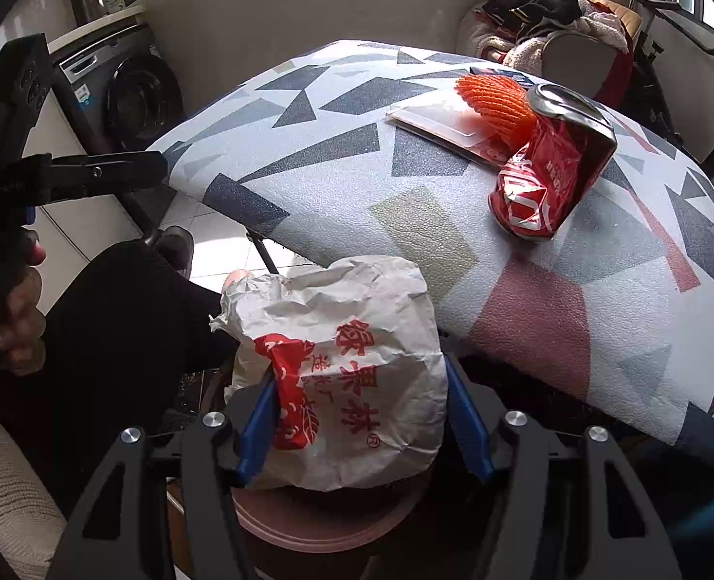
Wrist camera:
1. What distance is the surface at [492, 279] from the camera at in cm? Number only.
17.0
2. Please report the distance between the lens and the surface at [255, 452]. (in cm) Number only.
7.2
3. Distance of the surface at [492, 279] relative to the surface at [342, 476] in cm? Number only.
13.7
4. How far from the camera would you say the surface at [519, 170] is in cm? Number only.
17.7
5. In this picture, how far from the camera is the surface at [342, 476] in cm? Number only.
10.1
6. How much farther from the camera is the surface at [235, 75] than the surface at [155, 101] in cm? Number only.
15.6
